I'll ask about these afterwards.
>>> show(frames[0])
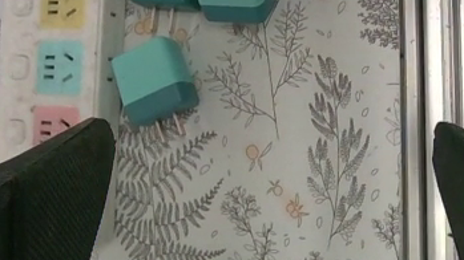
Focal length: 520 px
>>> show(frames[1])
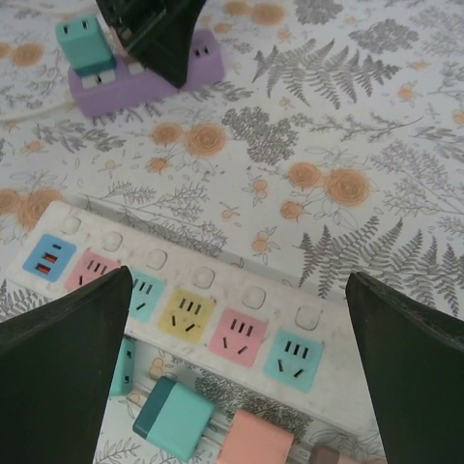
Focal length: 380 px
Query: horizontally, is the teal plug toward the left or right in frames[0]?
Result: Left.
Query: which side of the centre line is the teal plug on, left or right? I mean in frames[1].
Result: Left.
